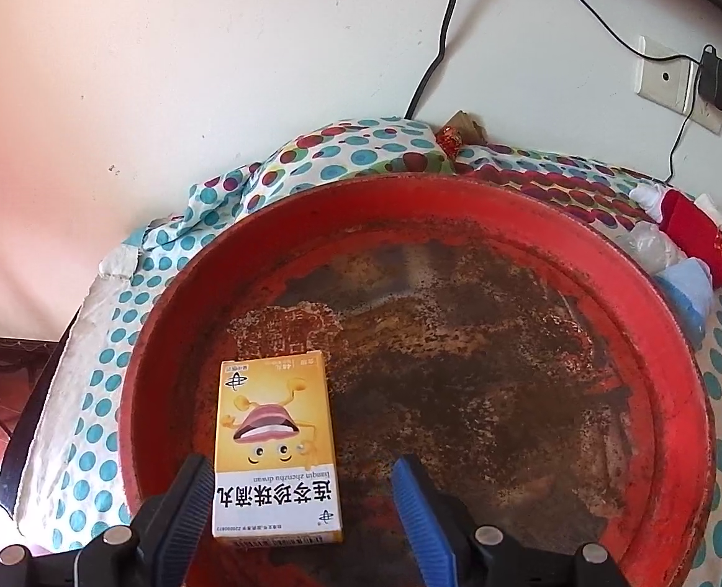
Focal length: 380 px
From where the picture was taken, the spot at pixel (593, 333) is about 0.22 metres away.
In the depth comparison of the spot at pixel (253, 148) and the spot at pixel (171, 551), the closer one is the spot at pixel (171, 551).
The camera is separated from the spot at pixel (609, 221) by 0.32 metres.
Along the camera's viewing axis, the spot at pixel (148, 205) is 0.54 metres out.
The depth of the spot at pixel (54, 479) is 0.28 metres.
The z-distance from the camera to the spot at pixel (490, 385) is 0.20 metres.
